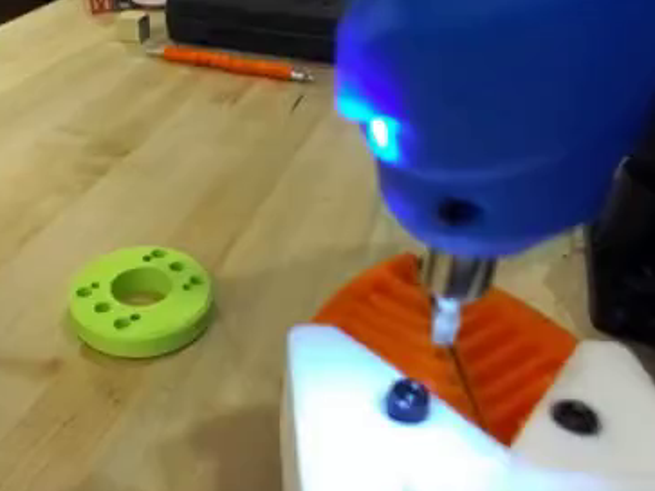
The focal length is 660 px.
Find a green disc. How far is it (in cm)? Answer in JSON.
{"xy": [143, 287], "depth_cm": 42.0}
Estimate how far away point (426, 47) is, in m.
0.08
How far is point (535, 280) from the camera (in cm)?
45.8
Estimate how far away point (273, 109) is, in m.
0.67
